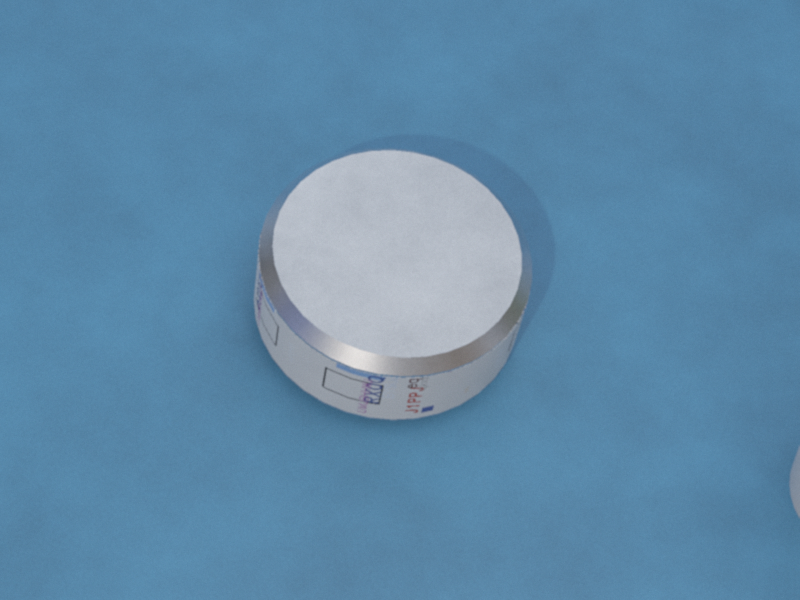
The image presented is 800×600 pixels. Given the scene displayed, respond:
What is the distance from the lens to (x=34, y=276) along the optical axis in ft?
1.95

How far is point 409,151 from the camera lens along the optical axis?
597mm

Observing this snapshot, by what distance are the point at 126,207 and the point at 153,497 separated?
106 mm

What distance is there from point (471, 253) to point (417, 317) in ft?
0.10

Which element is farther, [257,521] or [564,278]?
[564,278]

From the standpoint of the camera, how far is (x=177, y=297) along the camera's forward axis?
597 mm

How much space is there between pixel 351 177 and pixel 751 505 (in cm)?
16.1

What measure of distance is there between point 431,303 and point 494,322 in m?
0.02

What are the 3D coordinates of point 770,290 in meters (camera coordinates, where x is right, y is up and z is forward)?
(0.124, 0.003, 0.626)

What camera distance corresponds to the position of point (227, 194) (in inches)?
24.45

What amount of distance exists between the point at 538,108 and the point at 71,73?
0.16 metres

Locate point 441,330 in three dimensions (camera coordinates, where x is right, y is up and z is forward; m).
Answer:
(0.012, -0.009, 0.560)

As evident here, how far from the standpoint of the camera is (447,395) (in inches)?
22.50

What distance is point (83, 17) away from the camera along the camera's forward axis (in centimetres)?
65.5

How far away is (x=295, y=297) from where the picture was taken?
0.56 m

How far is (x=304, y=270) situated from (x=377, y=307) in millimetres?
25

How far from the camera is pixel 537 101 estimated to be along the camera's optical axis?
659 millimetres

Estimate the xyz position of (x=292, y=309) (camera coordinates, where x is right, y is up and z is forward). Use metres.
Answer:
(-0.032, -0.003, 0.559)

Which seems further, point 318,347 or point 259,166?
point 259,166

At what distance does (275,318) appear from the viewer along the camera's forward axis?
1.855 feet
